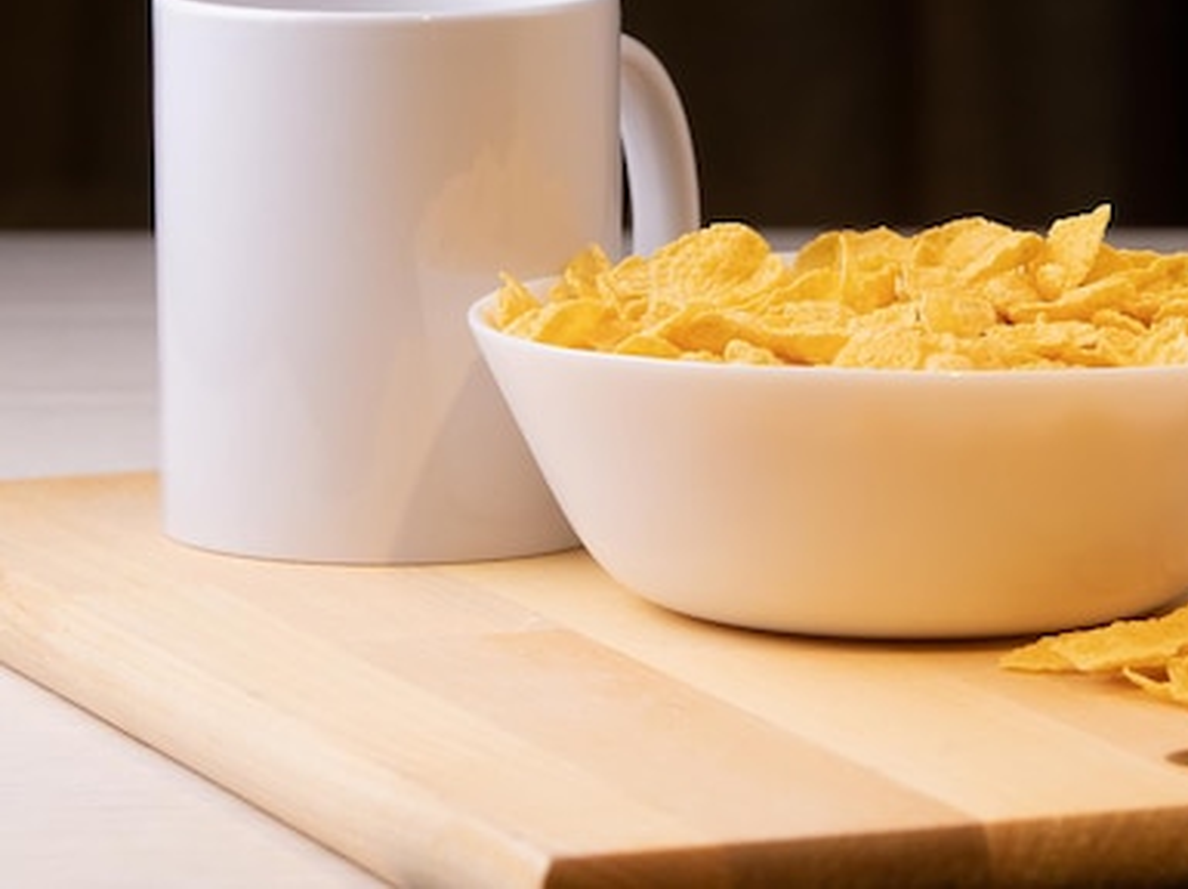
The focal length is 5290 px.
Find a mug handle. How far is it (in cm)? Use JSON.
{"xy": [655, 149], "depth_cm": 96.8}
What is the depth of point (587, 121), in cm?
93.6
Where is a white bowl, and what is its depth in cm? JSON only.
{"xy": [902, 479], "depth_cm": 83.2}
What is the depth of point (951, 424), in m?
0.828
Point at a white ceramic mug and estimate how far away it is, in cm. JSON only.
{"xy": [378, 239], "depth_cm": 91.3}
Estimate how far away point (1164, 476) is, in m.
0.847
